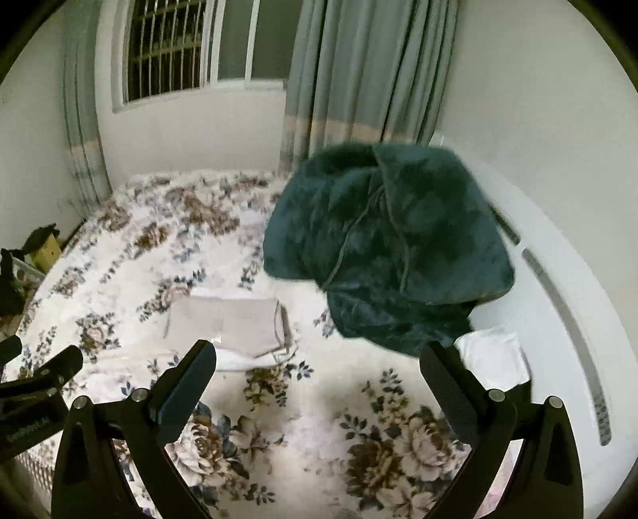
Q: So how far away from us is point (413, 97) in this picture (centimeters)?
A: Roughly 119.2 cm.
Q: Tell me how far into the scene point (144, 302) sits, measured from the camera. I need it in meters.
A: Roughly 0.696 m.
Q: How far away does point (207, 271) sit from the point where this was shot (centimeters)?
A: Roughly 83.1 cm.
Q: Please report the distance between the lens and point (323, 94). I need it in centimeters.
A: Roughly 117.1 cm.
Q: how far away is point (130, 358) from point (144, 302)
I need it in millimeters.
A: Roughly 203 mm.
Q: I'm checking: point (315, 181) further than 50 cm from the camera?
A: Yes.
